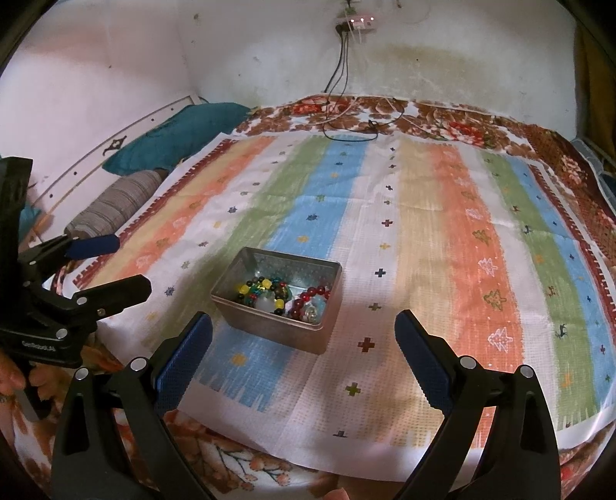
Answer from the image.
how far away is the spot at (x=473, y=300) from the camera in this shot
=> Along the camera's viewing axis, the spot at (x=473, y=300) is 274 mm out.
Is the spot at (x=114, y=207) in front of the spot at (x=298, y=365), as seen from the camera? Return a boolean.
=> false
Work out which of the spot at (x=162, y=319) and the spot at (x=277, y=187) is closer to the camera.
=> The spot at (x=162, y=319) and the spot at (x=277, y=187) differ in depth, and the closer of them is the spot at (x=162, y=319).
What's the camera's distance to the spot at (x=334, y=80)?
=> From the viewpoint of this photo, the spot at (x=334, y=80) is 868 mm away.
